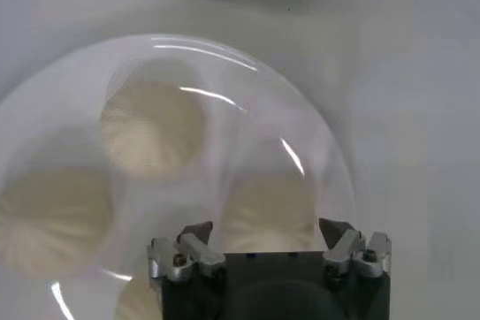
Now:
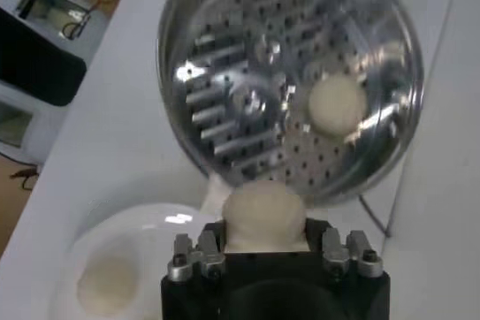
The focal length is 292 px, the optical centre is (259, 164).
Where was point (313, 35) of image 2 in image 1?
out of view
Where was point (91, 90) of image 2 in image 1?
out of view
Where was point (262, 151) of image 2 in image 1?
out of view
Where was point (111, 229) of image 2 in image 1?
[31, 116]
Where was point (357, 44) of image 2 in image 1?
out of view
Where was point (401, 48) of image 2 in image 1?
out of view
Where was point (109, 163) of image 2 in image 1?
out of view
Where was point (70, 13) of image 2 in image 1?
out of view
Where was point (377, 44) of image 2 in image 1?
out of view
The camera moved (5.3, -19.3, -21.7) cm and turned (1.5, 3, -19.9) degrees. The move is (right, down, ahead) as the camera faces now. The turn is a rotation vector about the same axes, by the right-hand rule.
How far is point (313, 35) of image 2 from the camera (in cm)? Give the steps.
In image 1: out of view, so can't triangulate
Estimated depth ≈ 38.8 cm
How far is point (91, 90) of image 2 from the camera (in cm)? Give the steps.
In image 1: out of view, so can't triangulate
Estimated depth ≈ 46.9 cm
